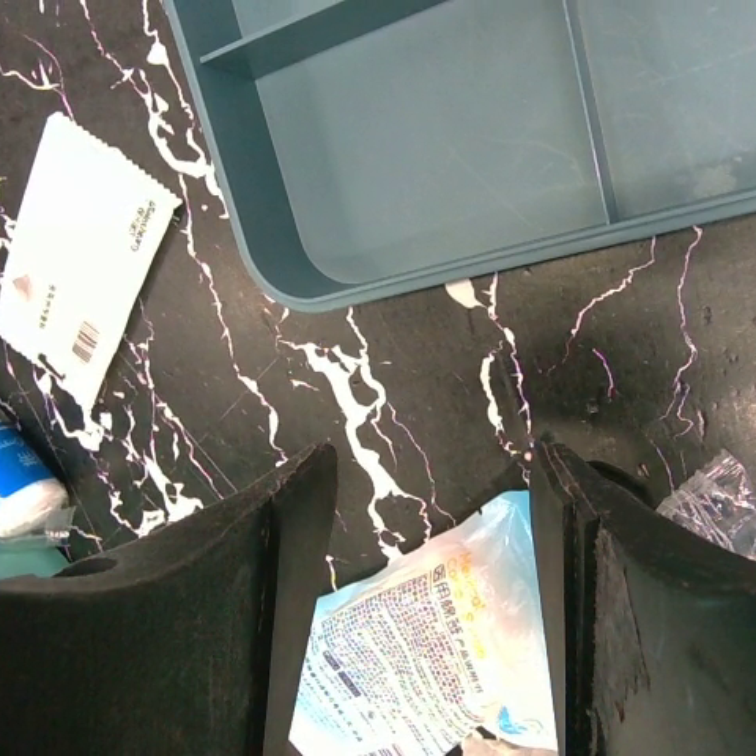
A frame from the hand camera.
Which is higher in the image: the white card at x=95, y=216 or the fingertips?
the white card at x=95, y=216

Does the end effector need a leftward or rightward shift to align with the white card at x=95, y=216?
left

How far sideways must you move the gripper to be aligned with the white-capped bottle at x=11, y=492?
18 cm left

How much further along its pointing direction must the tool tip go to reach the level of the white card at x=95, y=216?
11 cm

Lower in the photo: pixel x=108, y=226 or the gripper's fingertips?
the gripper's fingertips

